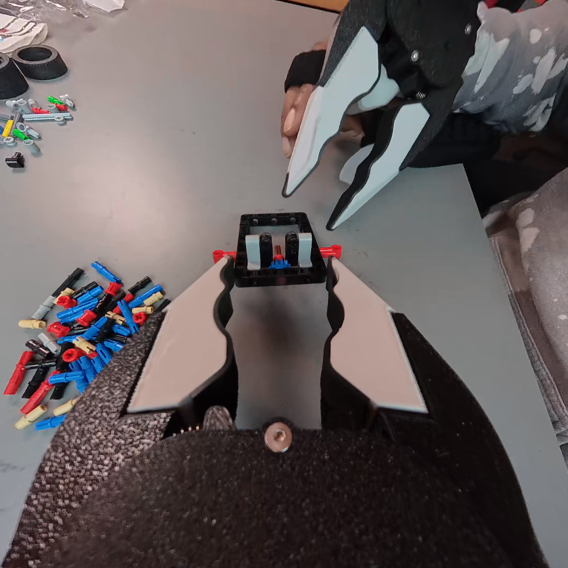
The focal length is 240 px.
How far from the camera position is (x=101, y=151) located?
0.739ft

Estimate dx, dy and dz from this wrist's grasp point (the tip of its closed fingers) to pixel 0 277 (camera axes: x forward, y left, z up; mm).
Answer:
(11, 195, -10)

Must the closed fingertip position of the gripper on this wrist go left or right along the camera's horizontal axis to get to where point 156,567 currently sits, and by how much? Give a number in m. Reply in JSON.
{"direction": "left", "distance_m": 0.020}

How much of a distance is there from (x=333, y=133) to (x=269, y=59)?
29.3cm

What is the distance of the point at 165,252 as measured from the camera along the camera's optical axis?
18.8 centimetres

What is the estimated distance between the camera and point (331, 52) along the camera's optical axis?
0.454 ft

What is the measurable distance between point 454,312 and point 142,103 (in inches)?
14.82

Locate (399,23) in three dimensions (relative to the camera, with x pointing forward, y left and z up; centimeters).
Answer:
(14.1, -6.8, 15.4)

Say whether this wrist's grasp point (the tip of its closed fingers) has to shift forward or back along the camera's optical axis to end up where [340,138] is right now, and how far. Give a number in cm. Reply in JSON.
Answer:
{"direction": "forward", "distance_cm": 12.6}

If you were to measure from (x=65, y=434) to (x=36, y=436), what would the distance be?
0.122 meters

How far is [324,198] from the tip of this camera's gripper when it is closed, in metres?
0.114

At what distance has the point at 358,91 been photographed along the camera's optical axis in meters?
0.149

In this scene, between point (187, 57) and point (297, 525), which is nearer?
point (297, 525)

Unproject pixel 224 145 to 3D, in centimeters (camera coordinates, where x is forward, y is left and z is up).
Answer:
(25.0, 6.3, 14.4)

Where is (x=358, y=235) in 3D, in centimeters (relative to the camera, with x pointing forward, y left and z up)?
(21.9, -6.9, 4.5)

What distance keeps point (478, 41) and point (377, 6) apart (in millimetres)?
165

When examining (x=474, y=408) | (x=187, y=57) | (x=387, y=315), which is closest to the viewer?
(x=474, y=408)

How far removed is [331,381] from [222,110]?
31.8 centimetres

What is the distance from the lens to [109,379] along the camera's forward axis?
0.067 metres

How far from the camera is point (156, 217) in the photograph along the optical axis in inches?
7.91

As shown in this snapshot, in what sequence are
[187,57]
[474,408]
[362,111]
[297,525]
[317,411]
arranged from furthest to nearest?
[187,57]
[362,111]
[317,411]
[474,408]
[297,525]

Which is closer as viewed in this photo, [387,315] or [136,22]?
[387,315]

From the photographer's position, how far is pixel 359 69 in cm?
14.5

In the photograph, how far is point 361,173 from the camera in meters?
0.177

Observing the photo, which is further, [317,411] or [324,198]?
[324,198]

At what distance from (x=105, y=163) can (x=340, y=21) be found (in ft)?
0.713

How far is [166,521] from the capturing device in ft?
0.133
